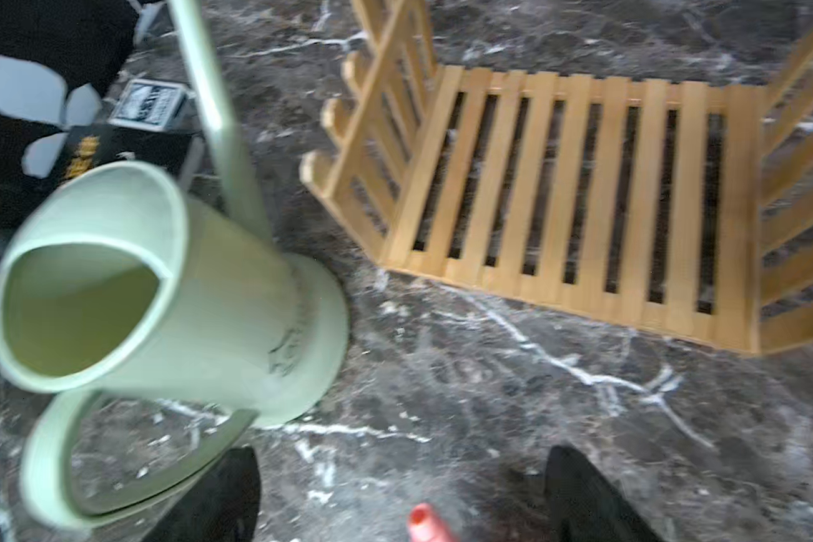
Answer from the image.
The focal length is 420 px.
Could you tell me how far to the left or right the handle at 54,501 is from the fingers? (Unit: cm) left: 14.2
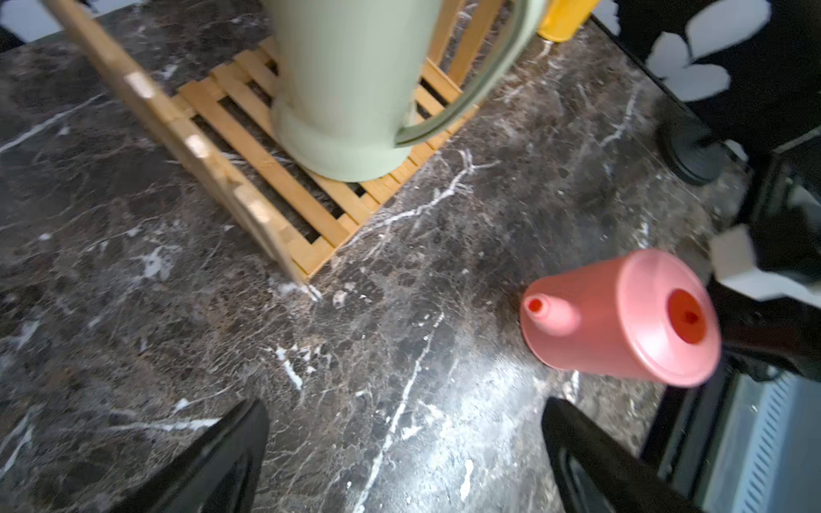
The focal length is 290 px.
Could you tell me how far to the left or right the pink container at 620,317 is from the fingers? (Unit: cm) right: 15.4
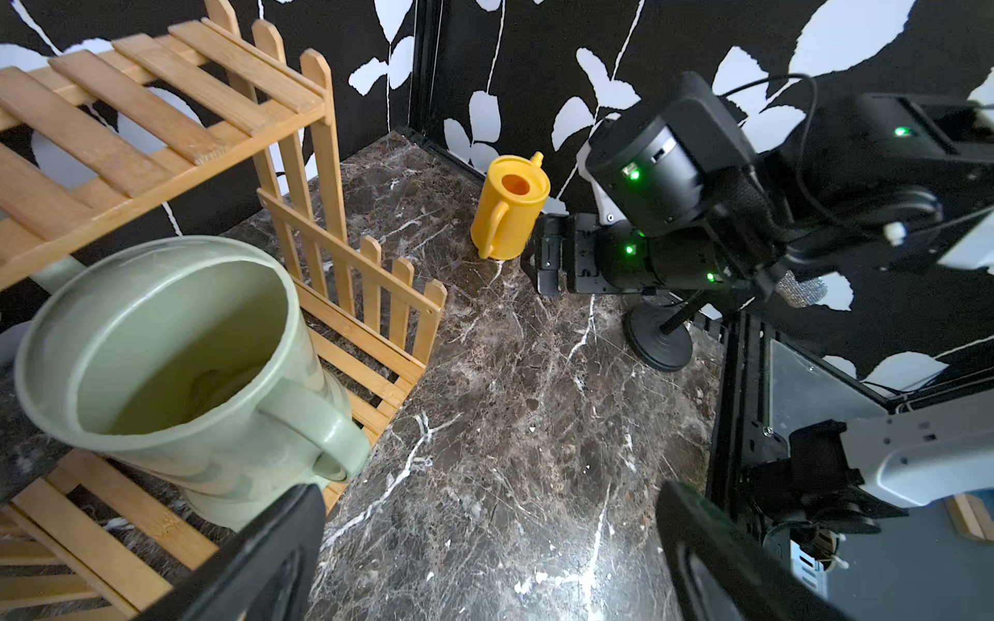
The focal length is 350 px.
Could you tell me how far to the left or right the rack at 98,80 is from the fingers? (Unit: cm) left: 20.1
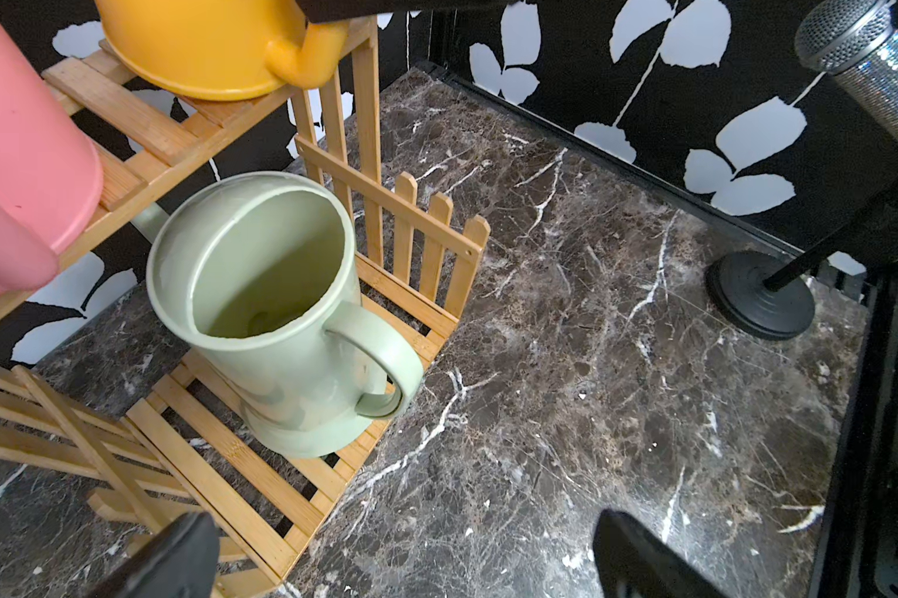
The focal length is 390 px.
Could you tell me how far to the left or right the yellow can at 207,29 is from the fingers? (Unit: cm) left: 7.4
